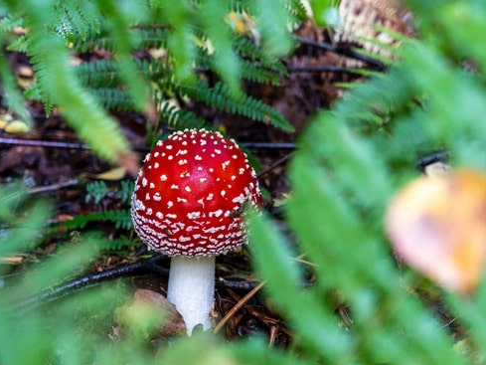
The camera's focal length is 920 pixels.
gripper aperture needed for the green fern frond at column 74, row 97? 0.7 inches
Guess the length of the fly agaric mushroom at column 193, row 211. 4.8 inches
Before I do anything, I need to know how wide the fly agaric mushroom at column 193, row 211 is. 3.0 inches
